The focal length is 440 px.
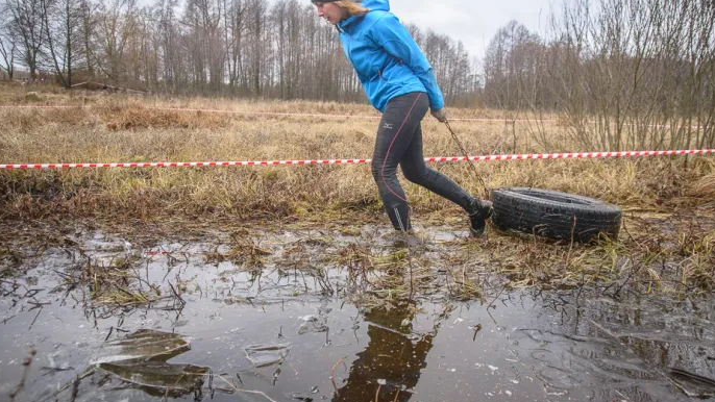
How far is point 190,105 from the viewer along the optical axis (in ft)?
72.3

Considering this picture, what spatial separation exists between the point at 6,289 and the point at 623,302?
3898 millimetres

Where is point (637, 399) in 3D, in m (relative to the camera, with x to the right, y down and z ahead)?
(1.13, 0.80, 1.74)

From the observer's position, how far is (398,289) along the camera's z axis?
2.85 meters

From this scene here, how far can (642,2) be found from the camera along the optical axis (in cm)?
683

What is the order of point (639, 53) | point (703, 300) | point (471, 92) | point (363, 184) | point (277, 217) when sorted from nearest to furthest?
point (703, 300) < point (277, 217) < point (363, 184) < point (639, 53) < point (471, 92)

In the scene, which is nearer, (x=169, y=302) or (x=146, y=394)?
(x=146, y=394)

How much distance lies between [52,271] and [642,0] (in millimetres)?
8565

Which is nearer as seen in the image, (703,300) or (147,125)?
(703,300)

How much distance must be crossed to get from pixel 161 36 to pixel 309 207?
172 ft

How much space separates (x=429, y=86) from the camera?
143 inches

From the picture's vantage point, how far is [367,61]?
11.5 feet

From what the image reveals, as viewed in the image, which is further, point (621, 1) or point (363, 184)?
point (621, 1)

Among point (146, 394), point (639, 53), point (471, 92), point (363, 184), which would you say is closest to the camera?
point (146, 394)

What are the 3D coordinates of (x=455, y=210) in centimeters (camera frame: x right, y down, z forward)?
(118, 12, 516)

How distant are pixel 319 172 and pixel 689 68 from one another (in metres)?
6.10

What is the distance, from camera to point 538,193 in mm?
4552

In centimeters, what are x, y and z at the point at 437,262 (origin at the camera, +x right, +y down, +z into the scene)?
(62, 48, 339)

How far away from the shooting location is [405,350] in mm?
2150

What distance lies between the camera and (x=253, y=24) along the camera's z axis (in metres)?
54.6

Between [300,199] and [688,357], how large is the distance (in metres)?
4.14

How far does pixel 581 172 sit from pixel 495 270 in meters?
4.42

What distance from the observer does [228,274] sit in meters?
3.22
